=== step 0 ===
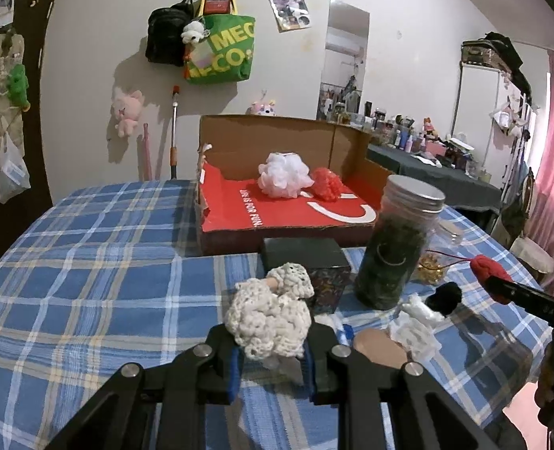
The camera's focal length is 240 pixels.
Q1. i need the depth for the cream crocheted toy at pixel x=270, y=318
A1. 83 millimeters

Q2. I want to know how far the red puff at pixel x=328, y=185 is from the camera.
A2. 441 millimeters

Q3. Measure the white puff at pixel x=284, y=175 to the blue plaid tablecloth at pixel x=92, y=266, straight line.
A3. 320 millimeters

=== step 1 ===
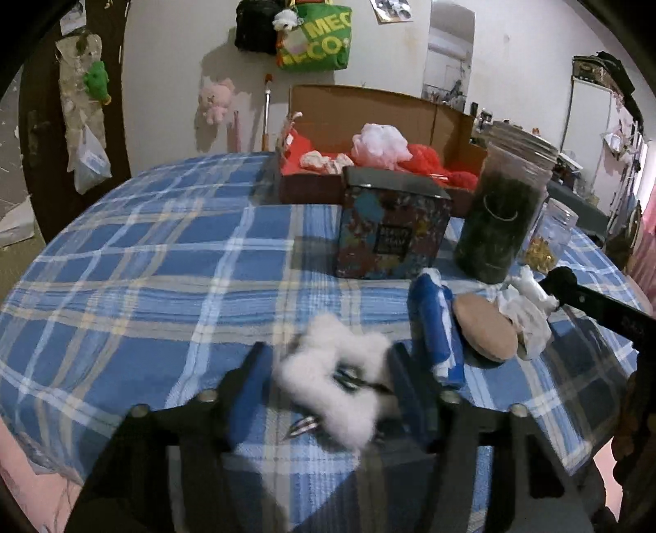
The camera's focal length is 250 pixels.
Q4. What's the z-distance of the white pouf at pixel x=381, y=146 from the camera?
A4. 334 millimeters

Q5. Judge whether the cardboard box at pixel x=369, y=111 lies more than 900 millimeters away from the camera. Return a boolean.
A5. false

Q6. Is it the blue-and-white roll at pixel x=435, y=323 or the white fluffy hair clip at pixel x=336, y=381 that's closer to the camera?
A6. the white fluffy hair clip

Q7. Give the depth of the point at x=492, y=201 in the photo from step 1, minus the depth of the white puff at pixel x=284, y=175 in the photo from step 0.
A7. -258 millimeters

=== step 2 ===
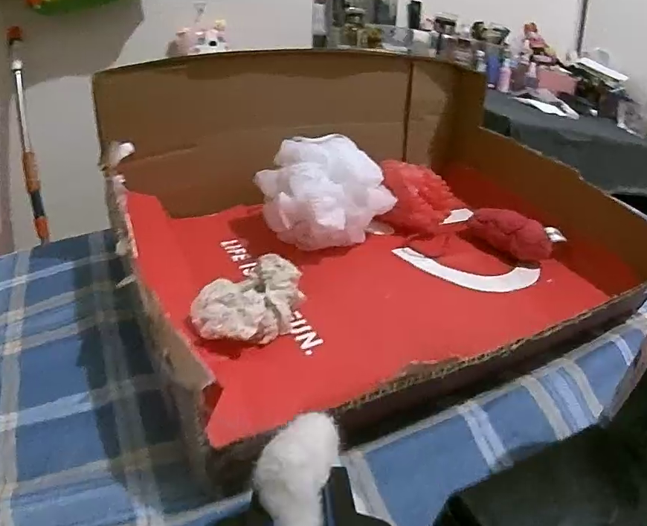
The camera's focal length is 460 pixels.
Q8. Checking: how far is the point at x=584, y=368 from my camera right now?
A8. 239 millimeters

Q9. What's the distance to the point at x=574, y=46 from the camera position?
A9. 1716 millimeters

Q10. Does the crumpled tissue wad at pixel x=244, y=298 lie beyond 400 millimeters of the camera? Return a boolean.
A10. false

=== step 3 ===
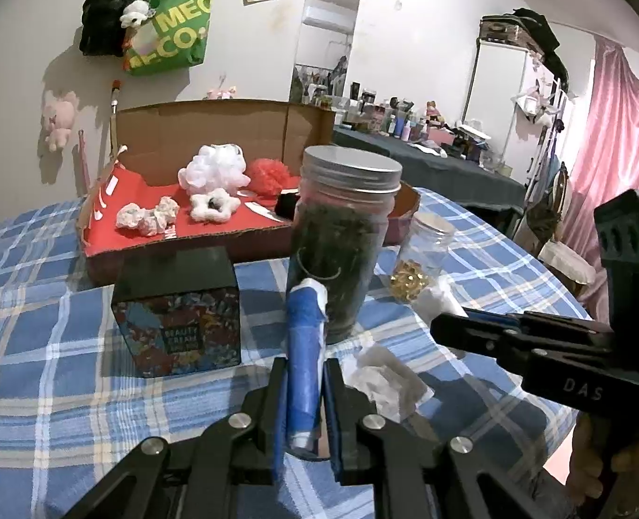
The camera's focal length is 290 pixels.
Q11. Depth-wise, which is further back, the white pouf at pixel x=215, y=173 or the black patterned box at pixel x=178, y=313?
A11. the white pouf

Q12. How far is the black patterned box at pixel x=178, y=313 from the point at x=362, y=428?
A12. 106 millimeters

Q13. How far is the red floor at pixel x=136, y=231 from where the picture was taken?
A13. 262 millimeters

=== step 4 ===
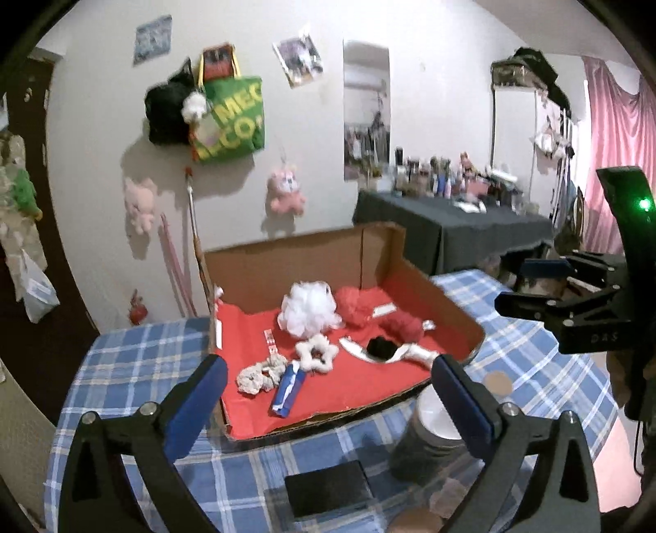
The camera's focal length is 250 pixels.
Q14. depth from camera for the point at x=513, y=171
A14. 1381 millimeters

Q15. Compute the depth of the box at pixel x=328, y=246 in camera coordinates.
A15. 444 millimeters

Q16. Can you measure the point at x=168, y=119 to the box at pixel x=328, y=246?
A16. 921 millimeters

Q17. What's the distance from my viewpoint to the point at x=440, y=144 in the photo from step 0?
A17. 1384 millimeters

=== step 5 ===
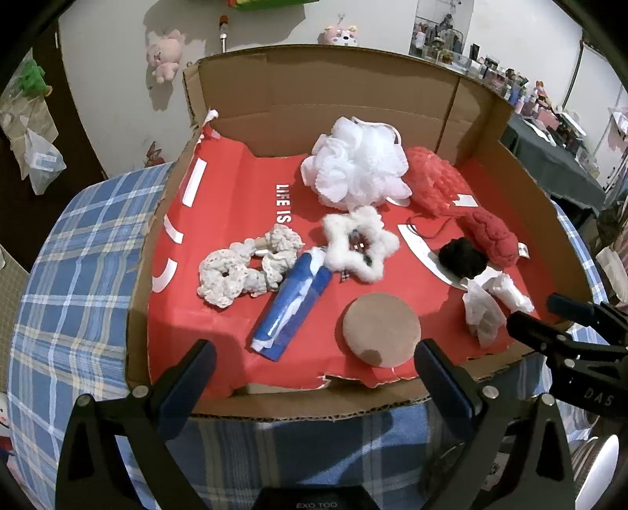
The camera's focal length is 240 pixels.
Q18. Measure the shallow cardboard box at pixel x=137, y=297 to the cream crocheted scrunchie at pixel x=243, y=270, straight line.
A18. 67 millimeters

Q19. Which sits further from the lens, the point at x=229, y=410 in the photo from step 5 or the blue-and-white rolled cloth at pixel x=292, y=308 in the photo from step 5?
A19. the blue-and-white rolled cloth at pixel x=292, y=308 in the photo from step 5

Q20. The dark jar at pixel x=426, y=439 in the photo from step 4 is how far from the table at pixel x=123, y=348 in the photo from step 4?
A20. 508 millimeters

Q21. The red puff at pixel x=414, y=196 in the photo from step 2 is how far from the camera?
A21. 353 millimeters

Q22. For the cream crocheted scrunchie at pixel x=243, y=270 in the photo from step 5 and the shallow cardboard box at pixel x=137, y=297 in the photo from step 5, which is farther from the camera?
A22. the cream crocheted scrunchie

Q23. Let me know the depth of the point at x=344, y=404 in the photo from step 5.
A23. 110 millimeters

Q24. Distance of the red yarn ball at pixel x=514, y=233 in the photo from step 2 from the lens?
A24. 345 millimeters

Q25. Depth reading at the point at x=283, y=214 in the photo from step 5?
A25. 214 millimeters

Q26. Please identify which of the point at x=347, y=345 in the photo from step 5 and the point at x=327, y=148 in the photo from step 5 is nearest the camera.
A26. the point at x=347, y=345 in the photo from step 5

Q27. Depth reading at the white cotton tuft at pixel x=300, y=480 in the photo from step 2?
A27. 97 millimeters

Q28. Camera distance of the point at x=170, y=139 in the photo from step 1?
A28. 1060 millimeters

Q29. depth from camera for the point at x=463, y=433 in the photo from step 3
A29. 147 millimeters

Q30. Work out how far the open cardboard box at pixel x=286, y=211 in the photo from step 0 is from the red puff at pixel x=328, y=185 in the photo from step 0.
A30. 109 millimeters

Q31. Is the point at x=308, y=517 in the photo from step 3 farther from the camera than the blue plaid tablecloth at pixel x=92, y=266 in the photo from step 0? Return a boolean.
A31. false

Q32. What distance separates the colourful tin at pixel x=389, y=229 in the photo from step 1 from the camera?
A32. 145 millimeters

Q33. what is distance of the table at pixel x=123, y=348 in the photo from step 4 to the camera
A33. 352 millimeters

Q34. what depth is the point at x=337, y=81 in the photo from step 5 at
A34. 186 millimeters

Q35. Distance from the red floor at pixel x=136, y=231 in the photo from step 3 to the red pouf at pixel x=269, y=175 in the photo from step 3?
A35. 201 millimeters

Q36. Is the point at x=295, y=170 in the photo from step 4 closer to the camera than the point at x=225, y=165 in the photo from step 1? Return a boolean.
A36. false

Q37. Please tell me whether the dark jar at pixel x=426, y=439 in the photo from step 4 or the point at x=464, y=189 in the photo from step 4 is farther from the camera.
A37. the point at x=464, y=189 in the photo from step 4

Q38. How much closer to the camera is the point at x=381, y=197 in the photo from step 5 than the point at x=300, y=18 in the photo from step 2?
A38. 1018 millimeters

